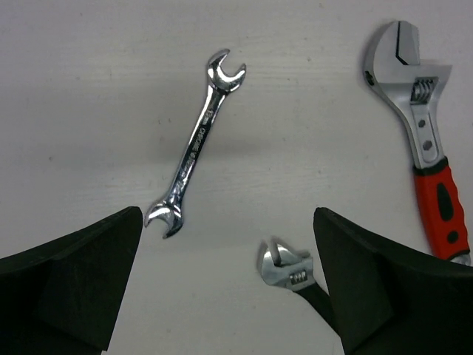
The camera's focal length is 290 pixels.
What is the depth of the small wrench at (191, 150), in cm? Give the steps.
Actual size ≈ 12.8 cm
Endpoints: (163, 219), (225, 73)
Size in pixels = √((225 - 163)² + (219 - 73)²) = 159 px
Distance = focal length · actual size / size in pixels = 290 · 12.8 / 159 = 23.3 cm
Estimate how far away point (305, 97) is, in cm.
22.9
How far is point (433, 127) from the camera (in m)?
0.240
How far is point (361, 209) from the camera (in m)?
0.266
